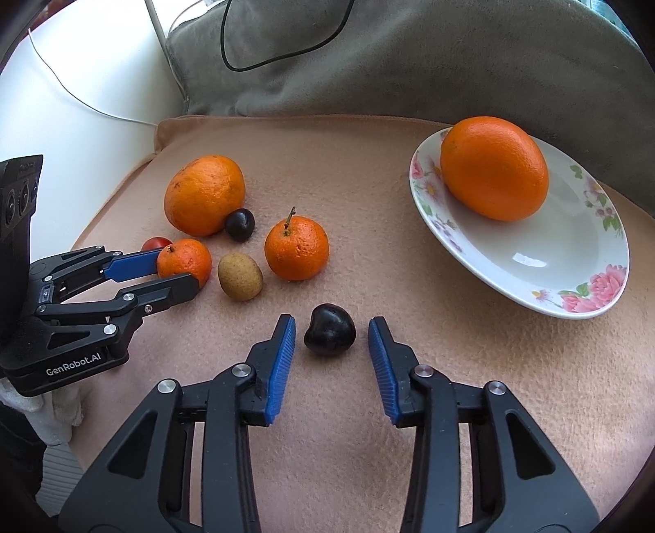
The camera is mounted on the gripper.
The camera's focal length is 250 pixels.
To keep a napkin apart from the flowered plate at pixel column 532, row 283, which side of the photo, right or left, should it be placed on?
Left
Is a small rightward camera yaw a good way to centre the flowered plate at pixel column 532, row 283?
Yes
